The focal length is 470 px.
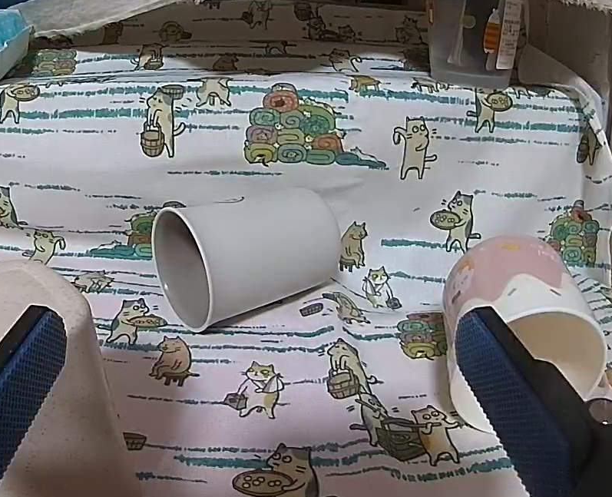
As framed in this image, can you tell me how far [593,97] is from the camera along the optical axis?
0.369 m

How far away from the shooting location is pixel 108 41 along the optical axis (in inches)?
17.13

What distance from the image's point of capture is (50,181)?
332 millimetres

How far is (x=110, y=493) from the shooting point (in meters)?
0.158

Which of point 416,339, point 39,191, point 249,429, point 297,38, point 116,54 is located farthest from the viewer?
point 297,38

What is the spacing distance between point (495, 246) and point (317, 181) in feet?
0.507

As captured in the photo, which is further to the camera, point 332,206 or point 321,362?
point 332,206

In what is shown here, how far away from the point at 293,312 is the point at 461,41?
0.244 m

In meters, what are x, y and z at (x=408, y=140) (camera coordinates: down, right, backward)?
(-0.082, 0.081, -0.357)

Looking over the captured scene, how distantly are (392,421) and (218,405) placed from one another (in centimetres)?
9.2

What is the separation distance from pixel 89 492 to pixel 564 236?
1.456ft

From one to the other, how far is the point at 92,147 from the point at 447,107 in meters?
0.279

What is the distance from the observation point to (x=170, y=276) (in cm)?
32.8

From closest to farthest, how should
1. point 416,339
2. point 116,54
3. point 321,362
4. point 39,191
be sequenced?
point 321,362, point 416,339, point 39,191, point 116,54

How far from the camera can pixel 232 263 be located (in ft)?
0.895

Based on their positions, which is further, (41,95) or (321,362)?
(41,95)

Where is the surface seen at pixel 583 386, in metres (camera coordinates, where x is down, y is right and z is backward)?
(0.077, 0.145, -0.210)

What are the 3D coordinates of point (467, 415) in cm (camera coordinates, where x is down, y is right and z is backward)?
(9.0, 8.5, -22.9)

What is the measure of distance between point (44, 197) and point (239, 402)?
23.1cm

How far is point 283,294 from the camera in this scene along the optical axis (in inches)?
12.52

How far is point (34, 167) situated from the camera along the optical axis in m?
0.326

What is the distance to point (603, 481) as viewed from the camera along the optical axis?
0.056 metres

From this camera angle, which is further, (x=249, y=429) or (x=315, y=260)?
(x=315, y=260)
